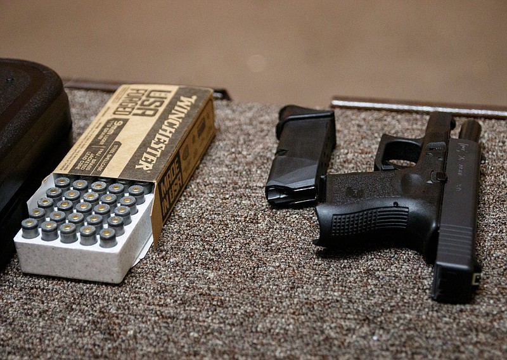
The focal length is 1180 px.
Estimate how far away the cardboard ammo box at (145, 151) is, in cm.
71.2
